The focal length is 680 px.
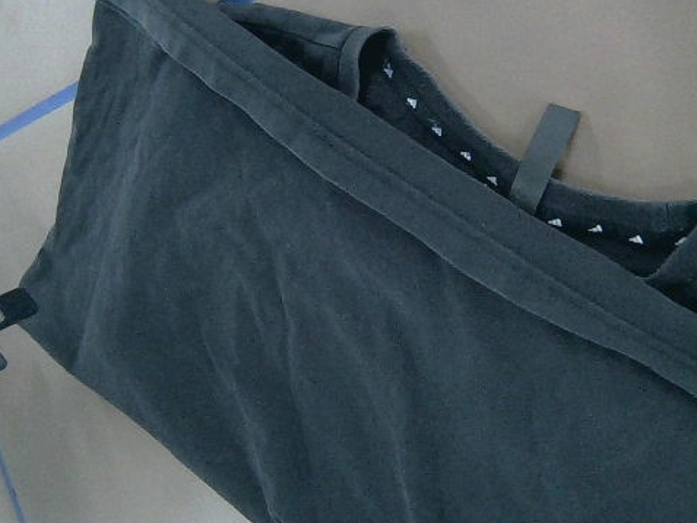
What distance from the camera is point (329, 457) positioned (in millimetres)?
432

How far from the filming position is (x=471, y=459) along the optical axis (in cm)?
38.4

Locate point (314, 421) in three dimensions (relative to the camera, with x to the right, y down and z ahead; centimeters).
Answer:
(-2.1, 10.1, 43.3)

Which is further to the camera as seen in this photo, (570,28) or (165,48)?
(165,48)

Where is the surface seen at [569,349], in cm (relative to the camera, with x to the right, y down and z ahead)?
(11.4, 4.6, 34.5)

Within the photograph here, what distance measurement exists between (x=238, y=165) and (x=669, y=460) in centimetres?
29.1

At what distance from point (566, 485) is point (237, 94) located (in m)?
0.28

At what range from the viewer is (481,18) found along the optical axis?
12.87 inches

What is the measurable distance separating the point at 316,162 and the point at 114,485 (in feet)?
1.18

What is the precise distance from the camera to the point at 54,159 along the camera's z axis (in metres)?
0.51

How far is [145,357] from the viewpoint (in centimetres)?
49.6

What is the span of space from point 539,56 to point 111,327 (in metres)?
0.36

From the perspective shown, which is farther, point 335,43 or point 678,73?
point 335,43

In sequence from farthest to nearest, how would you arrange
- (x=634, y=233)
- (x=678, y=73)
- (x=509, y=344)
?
(x=509, y=344) → (x=634, y=233) → (x=678, y=73)

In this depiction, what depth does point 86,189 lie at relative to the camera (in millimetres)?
498

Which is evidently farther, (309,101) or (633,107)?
(309,101)

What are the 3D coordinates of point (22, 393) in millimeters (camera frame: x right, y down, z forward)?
(-283, 115, 608)

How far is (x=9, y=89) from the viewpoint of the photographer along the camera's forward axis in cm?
51.9

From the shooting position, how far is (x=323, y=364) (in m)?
0.42

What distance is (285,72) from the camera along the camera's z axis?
36.8cm

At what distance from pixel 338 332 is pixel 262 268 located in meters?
0.07

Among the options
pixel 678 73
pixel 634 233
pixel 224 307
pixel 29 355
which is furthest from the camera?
pixel 29 355

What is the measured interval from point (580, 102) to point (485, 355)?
142mm
